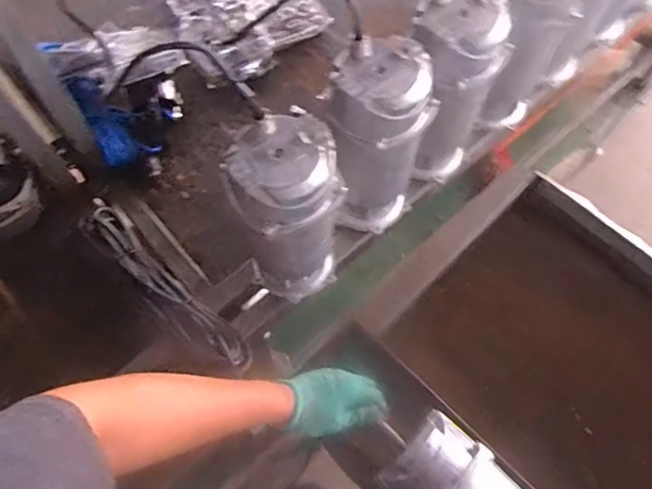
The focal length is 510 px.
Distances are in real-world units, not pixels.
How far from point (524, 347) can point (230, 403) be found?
0.686 meters

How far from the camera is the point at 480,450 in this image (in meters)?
0.618

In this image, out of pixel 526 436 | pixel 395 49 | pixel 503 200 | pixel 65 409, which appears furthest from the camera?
pixel 526 436

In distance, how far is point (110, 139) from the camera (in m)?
0.892

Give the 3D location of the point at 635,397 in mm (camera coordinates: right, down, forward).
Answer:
(549, 273, 934)

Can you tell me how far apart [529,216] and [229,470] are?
2.413ft

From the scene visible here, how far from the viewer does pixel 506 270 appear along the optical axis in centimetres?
104.1

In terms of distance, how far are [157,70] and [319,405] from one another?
61.6 centimetres

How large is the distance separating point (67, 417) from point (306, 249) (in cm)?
36.2

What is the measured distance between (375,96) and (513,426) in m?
0.744

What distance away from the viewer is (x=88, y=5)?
42.67 inches

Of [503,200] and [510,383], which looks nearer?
[503,200]

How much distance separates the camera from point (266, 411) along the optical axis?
59.9 cm

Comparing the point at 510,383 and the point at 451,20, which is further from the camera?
the point at 510,383

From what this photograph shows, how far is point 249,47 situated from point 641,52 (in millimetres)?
1545

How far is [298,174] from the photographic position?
566 millimetres

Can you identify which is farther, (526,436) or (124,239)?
(526,436)

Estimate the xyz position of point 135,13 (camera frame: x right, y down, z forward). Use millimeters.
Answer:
(-411, -499, 1093)

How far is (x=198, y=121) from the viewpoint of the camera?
36.56 inches

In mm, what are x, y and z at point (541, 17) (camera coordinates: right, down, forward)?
(305, -322, 739)

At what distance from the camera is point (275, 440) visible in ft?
1.980

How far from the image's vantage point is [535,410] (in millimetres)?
1019

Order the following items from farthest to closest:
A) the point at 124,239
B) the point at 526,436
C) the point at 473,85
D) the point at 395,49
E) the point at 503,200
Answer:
the point at 526,436 > the point at 503,200 > the point at 124,239 > the point at 473,85 > the point at 395,49
